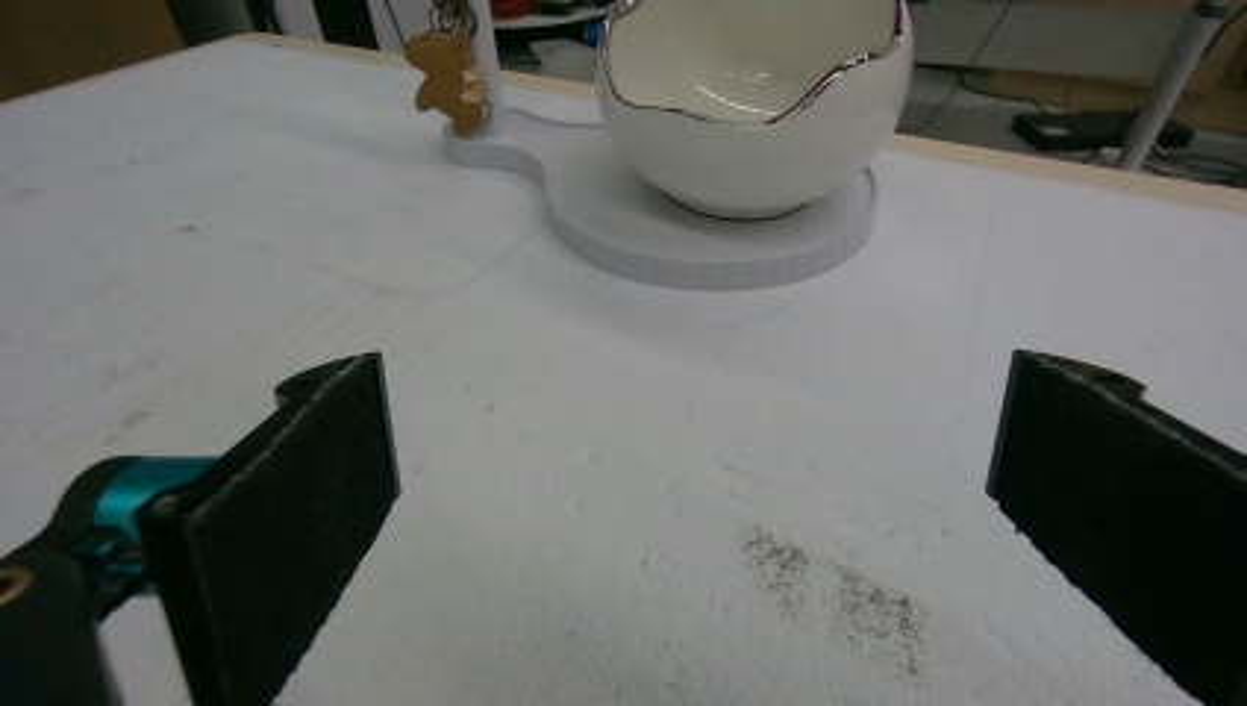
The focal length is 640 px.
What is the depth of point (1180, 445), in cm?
6.4
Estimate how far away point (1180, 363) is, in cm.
23.5
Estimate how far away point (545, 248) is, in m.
0.31
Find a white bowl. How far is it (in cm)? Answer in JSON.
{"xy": [751, 86], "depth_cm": 32.2}
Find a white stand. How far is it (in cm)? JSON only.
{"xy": [657, 242], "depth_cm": 28.1}
